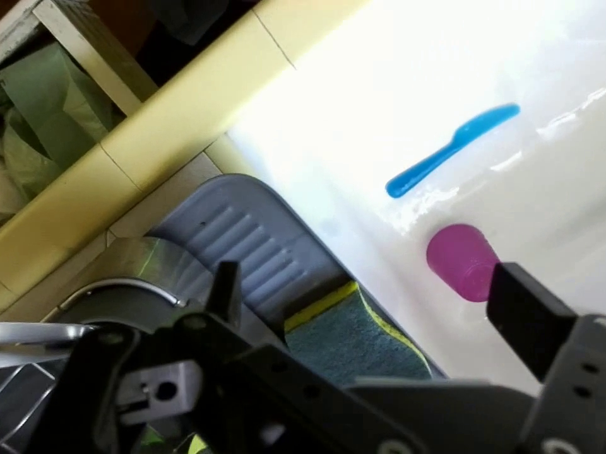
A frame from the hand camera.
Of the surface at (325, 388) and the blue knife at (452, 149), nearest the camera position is the surface at (325, 388).
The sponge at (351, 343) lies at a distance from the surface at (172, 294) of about 15.0 centimetres.
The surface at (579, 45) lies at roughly 52.4 centimetres from the camera.
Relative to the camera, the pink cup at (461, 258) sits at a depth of 54.0 centimetres.
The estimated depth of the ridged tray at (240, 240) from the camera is 34.8 centimetres.
